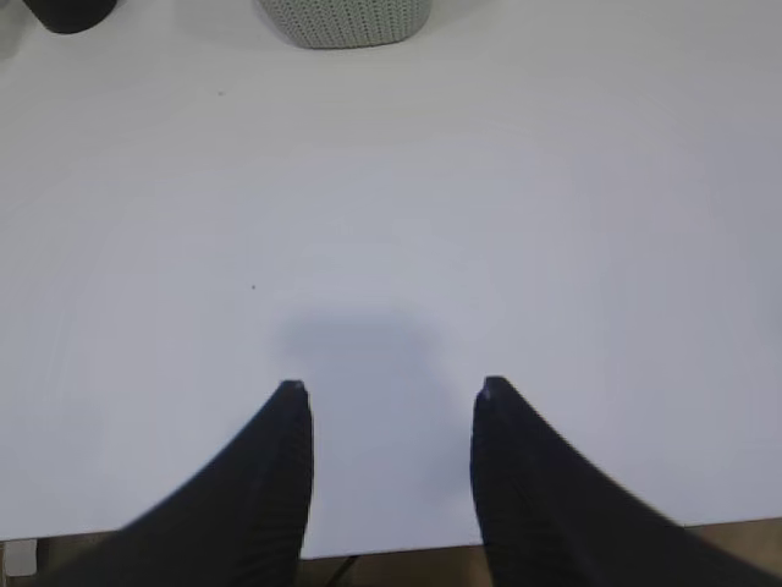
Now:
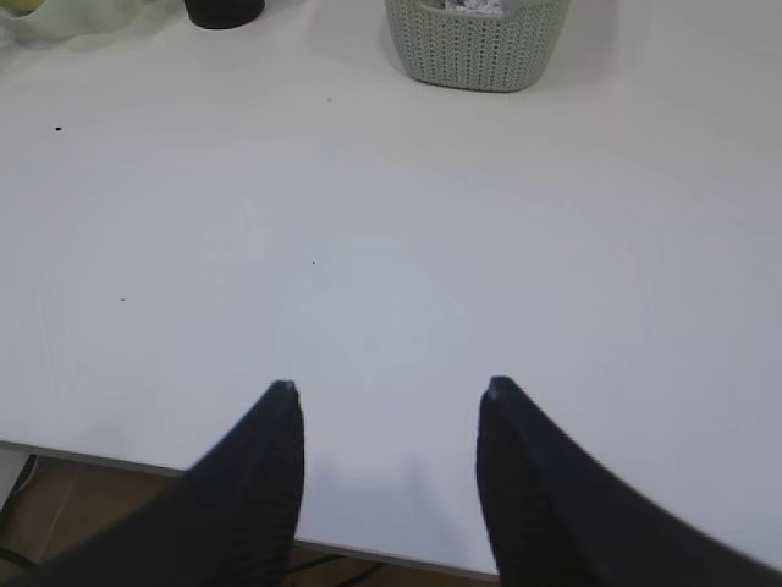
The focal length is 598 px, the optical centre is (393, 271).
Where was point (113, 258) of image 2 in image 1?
[56, 331]
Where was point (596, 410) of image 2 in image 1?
[542, 371]
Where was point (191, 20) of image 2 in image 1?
[45, 27]
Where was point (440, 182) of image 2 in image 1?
[354, 165]
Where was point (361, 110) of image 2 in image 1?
[254, 97]
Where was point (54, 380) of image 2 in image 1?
[44, 470]
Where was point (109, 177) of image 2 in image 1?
[22, 241]
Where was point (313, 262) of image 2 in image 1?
[251, 285]
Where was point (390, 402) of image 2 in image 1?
[358, 412]
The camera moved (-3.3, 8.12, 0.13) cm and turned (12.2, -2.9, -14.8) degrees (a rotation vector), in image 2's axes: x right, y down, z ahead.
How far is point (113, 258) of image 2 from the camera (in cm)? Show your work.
In image 1: (56, 331)
Lens distortion: small
Corrected for the turn = (56, 331) rotated by (-12.2, 2.9, 14.8) degrees = (65, 373)
Parallax in y = 373 - 258 = 115 px
Pixels from centre = 373 - 271 = 102 px
Depth = (focal length × move down - pixels from centre × move ahead) / parallax = (598 × 8.12 - 102 × 0.13) / 115 = (4855.76 - 13.26) / 115 = 4842.5 / 115 = 42.1 cm
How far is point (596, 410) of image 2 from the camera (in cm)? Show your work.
In image 1: (542, 371)
Lens distortion: small
Corrected for the turn = (542, 371) rotated by (-12.2, 2.9, 14.8) degrees = (535, 553)
Parallax in y = 553 - 410 = 143 px
Pixels from centre = 553 - 271 = 282 px
Depth = (focal length × move down - pixels from centre × move ahead) / parallax = (598 × 8.12 - 282 × 0.13) / 143 = (4855.76 - 36.66) / 143 = 4819.1 / 143 = 33.7 cm
